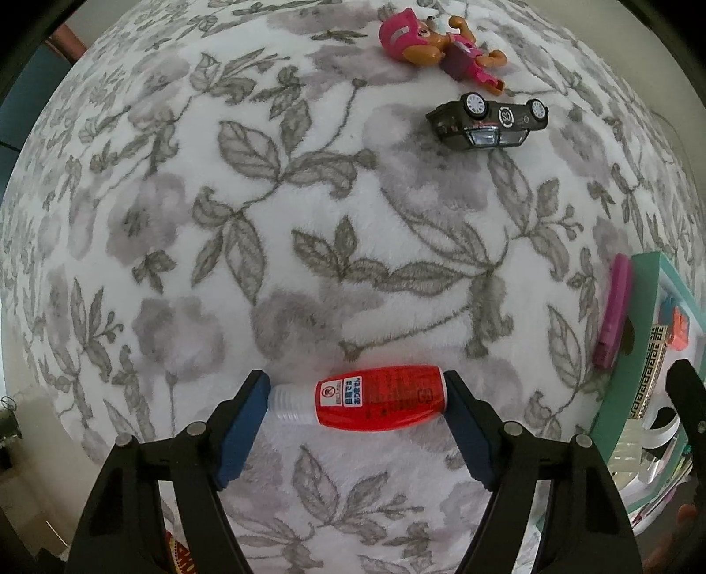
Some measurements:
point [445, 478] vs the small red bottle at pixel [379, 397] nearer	the small red bottle at pixel [379, 397]
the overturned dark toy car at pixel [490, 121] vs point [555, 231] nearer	the overturned dark toy car at pixel [490, 121]
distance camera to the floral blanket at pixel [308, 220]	119mm
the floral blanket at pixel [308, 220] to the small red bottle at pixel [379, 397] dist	83mm
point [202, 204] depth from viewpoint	119mm
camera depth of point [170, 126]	117mm
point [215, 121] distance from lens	118mm
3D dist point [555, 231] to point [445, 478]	153mm
